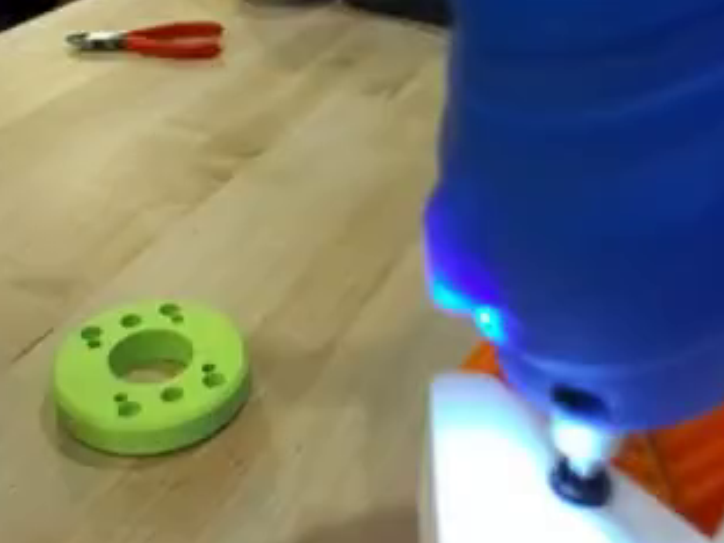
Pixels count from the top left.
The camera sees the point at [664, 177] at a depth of 2.9 in.
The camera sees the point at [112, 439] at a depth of 14.2 in.
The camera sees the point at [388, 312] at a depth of 17.9 in.
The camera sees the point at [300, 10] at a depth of 33.4 in.
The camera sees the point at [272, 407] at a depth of 15.6 in.
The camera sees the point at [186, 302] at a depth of 17.9 in.
